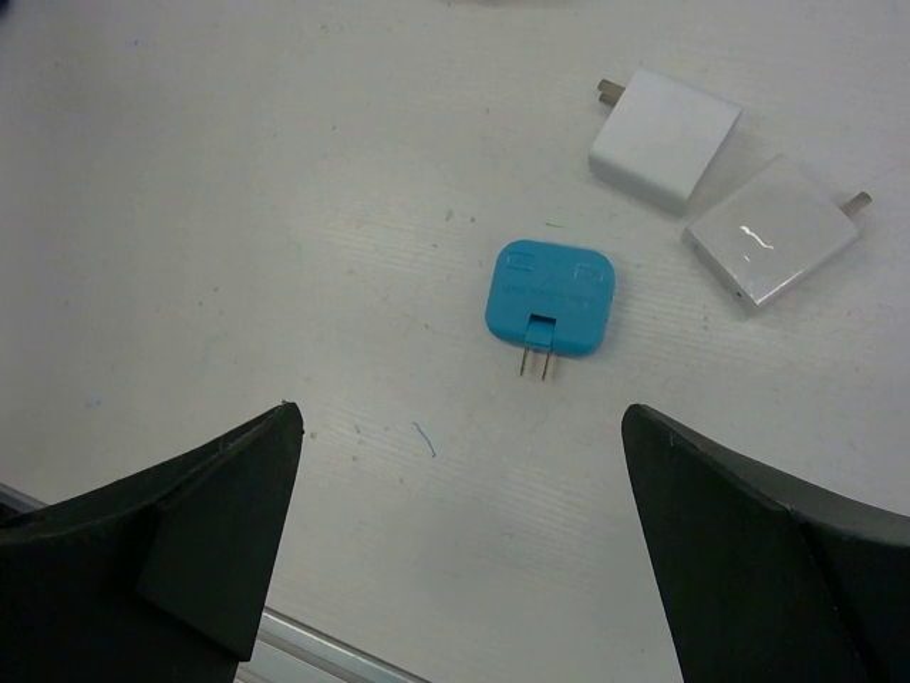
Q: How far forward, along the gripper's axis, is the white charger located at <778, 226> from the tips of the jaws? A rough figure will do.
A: I'd say 13 cm.
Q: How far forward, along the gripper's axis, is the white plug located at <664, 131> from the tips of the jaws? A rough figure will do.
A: I'd say 18 cm.
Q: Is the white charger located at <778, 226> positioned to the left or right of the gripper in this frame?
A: Right, that's it.
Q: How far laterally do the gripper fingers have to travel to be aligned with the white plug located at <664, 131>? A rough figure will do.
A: It comes to 10 cm to the right.
